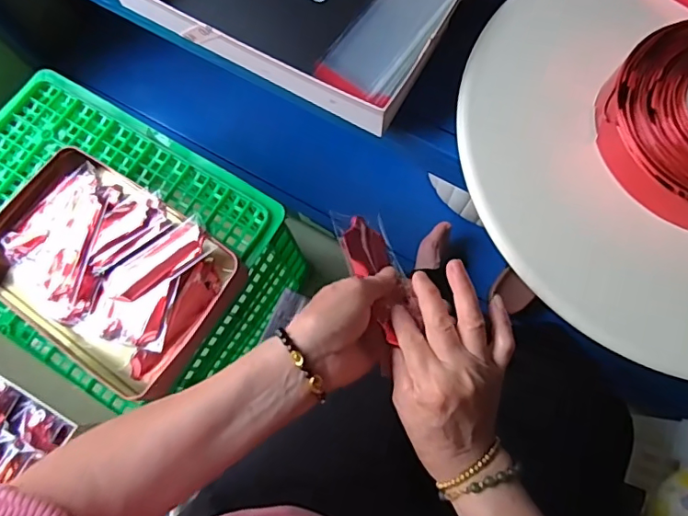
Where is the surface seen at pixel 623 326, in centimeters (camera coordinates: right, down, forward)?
(22.4, 5.3, 41.6)

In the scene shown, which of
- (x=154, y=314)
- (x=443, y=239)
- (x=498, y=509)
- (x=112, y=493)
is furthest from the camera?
(x=443, y=239)

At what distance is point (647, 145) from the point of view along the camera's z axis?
0.39 meters

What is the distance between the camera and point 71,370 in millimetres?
681

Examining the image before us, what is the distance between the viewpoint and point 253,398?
1.148 ft

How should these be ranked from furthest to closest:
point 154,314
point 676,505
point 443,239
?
point 443,239, point 154,314, point 676,505

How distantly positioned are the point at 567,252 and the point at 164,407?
32.7 cm

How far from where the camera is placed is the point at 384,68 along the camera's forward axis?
464 mm

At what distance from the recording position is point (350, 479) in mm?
485

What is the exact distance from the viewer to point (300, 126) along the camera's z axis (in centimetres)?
97.7

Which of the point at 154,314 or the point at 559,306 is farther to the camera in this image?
the point at 154,314

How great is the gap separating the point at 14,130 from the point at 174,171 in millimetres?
249

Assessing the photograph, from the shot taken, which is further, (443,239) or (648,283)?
(443,239)

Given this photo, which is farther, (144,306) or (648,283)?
(144,306)

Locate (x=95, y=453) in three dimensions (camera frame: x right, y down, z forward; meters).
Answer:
(-0.151, 0.117, 0.329)

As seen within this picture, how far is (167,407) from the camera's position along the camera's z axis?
34.7 cm

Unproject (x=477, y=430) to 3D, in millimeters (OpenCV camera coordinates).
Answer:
(92, 117, 366)

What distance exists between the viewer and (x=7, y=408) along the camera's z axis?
0.58 m

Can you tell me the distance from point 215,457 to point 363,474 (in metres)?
0.18

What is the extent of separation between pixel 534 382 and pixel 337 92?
489 mm

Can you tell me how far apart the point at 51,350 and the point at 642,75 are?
0.73m

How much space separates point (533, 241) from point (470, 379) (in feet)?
0.45

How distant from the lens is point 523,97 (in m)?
0.44
